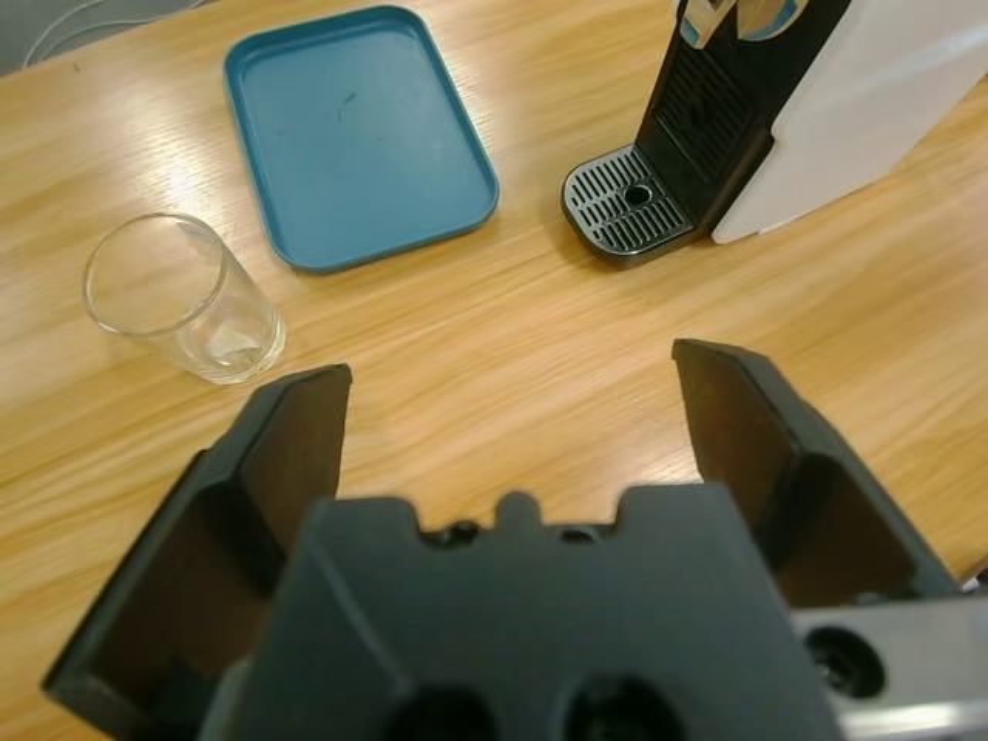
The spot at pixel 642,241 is 23 mm above the table.
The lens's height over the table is 293 mm.
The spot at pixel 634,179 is 25 mm above the table.
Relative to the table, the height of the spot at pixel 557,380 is 0 mm.
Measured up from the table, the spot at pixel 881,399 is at 0 mm.
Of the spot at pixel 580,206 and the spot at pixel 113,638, the spot at pixel 113,638 is higher.
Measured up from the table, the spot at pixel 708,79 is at 105 mm.
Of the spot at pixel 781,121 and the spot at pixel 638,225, the spot at pixel 781,121 is higher.
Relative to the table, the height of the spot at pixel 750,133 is 101 mm.
